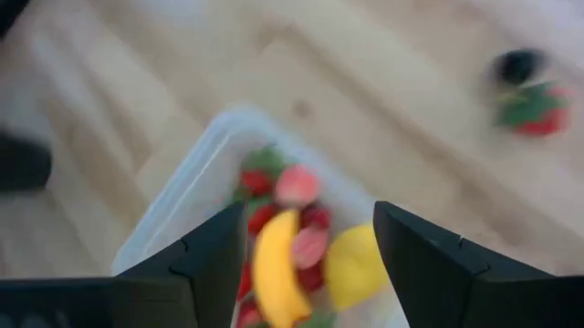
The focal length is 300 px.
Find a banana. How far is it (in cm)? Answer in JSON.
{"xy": [275, 270], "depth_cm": 22.0}
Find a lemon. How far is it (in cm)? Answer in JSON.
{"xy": [353, 265], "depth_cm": 21.5}
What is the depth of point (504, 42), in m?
0.222
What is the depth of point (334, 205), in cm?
24.6
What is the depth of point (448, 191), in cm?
22.3
